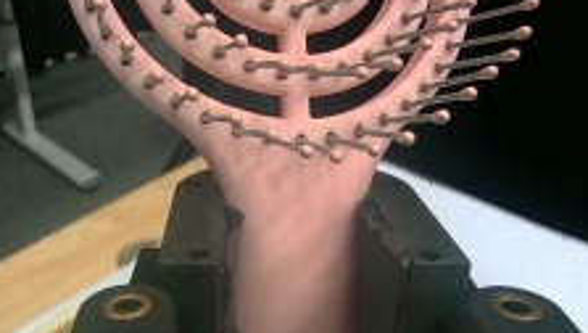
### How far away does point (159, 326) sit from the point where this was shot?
Roughly 2.6 inches from the viewpoint.

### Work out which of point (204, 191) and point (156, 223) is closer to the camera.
Going with point (204, 191).

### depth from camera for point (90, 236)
About 19.5 inches from the camera.

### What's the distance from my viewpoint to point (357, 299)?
It's 3.7 inches away.

